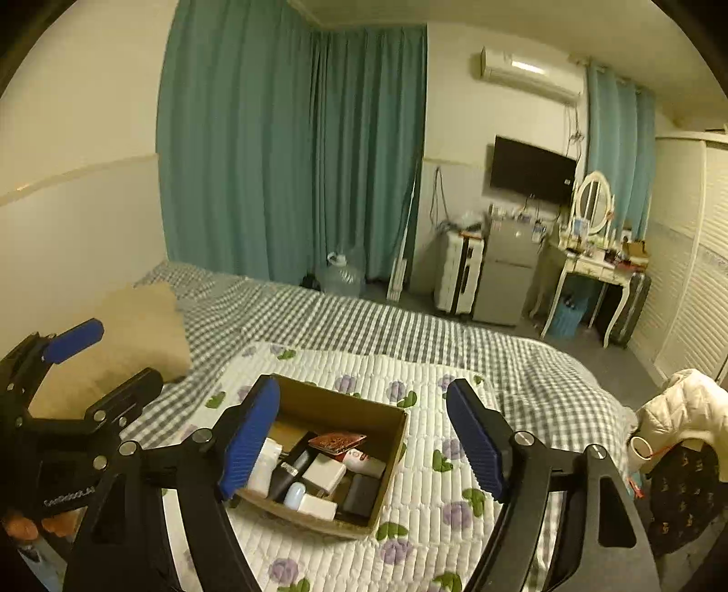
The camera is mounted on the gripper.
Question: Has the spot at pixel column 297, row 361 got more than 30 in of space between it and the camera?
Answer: nope

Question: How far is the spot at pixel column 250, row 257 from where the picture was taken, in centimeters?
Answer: 163.4 cm

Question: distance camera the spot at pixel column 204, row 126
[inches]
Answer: 39.1 in

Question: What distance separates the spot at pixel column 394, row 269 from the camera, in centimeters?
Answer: 239.7 cm

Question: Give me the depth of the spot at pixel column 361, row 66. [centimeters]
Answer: 177.1 cm

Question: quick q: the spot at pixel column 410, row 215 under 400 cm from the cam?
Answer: yep

